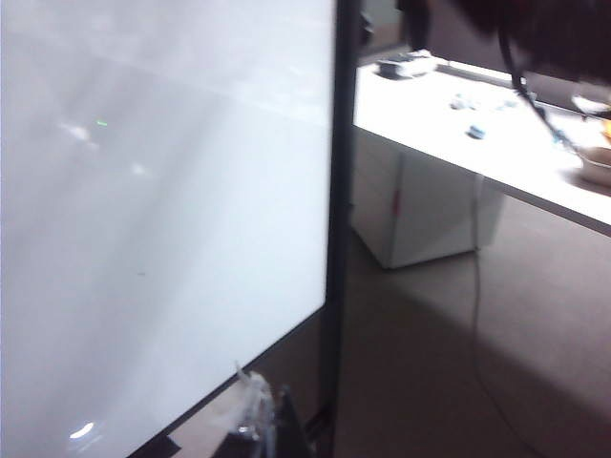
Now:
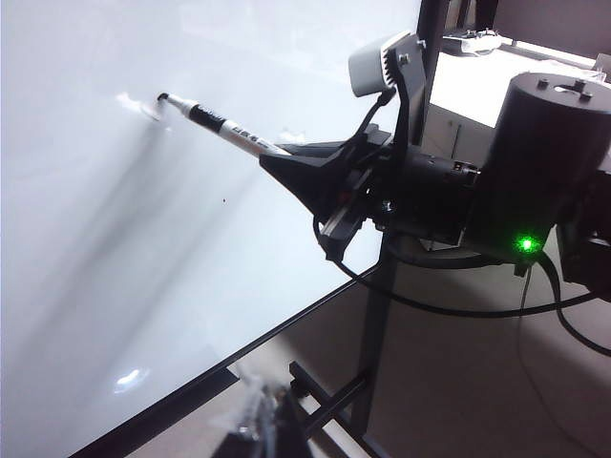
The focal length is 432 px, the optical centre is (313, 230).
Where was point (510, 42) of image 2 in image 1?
[446, 63]
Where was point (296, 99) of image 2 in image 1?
[211, 167]
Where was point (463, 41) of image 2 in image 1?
[397, 65]
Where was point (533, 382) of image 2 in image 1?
[493, 394]
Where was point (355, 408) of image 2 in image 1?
[319, 445]
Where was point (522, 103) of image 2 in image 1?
moved
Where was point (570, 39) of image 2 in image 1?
[500, 59]
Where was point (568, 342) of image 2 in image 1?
[523, 349]
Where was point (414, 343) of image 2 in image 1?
[377, 365]
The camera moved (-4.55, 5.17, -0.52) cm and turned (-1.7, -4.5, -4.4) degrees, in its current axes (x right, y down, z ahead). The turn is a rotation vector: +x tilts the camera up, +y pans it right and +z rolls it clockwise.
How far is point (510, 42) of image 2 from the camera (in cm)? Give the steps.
In image 1: (446, 63)
Lens distortion: small
Without the rotation = (446, 63) rotated by (1.7, 4.5, 4.4) degrees = (500, 55)
Parallax in y = 55 − 42 = 13 px
Pixels from centre = 55 − 230 = -175 px
Depth = (focal length × move down − pixels from centre × move ahead) / parallax = (432 × 5.17 − (-175) × (-0.52)) / 13 = (2233.44 − 91) / 13 = 2142.44 / 13 = 164.8 cm
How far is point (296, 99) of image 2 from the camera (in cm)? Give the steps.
In image 1: (211, 167)
Lens distortion: small
Without the rotation = (211, 167) rotated by (1.7, 4.5, 4.4) degrees = (251, 149)
Parallax in y = 149 − 99 = 50 px
Pixels from centre = 149 − 230 = -81 px
Depth = (focal length × move down − pixels from centre × move ahead) / parallax = (432 × 5.17 − (-81) × (-0.52)) / 50 = (2233.44 − 42.12) / 50 = 2191.32 / 50 = 43.8 cm
